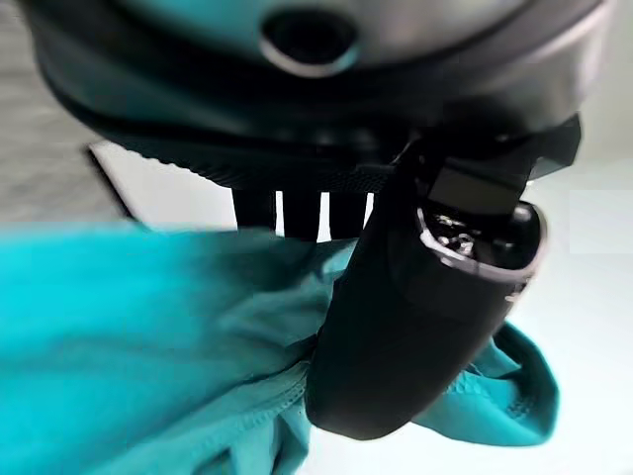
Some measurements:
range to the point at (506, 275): 0.06 m
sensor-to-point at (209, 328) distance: 0.10 m
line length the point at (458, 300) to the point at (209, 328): 0.08 m
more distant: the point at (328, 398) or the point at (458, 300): the point at (328, 398)
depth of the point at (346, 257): 0.11 m
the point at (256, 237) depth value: 0.12 m
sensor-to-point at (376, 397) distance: 0.08 m
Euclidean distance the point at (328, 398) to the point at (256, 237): 0.06 m
